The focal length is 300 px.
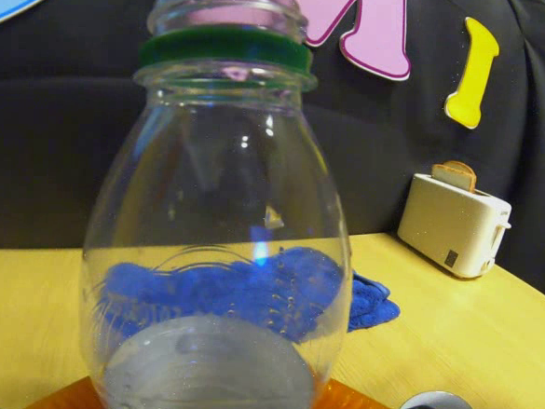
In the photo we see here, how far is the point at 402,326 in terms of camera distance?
1.021 ft

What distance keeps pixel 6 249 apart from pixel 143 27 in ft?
1.282

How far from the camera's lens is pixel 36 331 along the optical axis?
19.4 centimetres

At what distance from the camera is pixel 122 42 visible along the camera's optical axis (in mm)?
249

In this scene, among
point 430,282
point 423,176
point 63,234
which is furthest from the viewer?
point 423,176

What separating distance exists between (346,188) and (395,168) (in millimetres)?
112

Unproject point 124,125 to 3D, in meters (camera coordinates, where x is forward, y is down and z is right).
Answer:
(0.296, -0.106, -0.161)

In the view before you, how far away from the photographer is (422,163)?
535 mm

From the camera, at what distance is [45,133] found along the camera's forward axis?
0.256 meters

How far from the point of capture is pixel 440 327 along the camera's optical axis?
0.318 m

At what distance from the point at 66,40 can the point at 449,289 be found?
65.5 centimetres

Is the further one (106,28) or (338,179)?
(338,179)

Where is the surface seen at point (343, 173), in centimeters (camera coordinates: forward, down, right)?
(47.4, -5.7, 11.7)

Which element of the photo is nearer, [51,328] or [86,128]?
[51,328]

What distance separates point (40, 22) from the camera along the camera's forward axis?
0.624ft

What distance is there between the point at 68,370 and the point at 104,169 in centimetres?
25.6

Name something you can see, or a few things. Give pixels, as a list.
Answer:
- clear water bottle (216,258)
- toaster (454,224)

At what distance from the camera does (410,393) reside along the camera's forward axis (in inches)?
8.27
